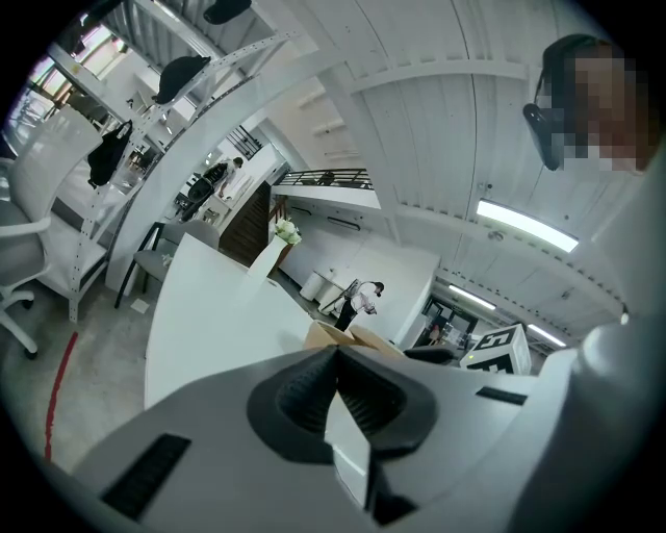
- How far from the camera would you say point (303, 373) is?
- 7.0 centimeters
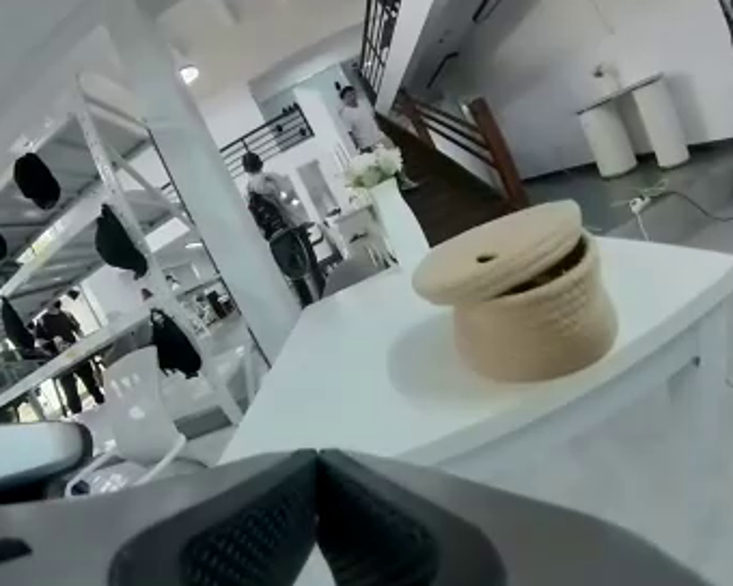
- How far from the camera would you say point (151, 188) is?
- 119.4 centimeters
